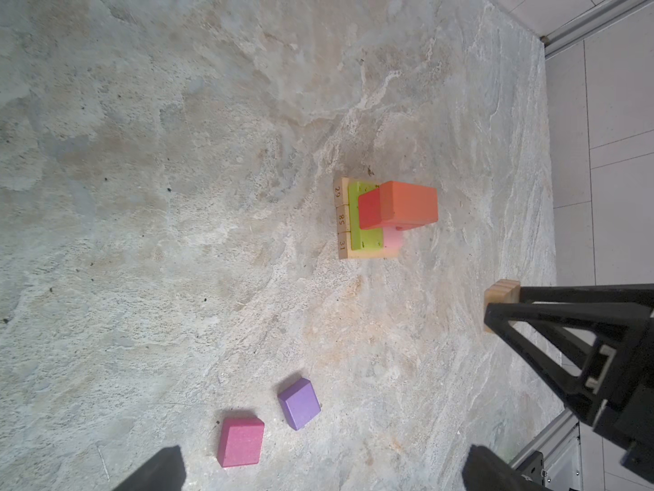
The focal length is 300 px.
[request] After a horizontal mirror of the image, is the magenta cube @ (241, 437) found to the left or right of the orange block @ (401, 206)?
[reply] Right.
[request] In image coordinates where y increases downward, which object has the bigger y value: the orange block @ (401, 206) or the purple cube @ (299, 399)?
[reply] The purple cube.
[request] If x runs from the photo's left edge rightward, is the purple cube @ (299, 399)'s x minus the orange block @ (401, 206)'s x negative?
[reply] Yes.
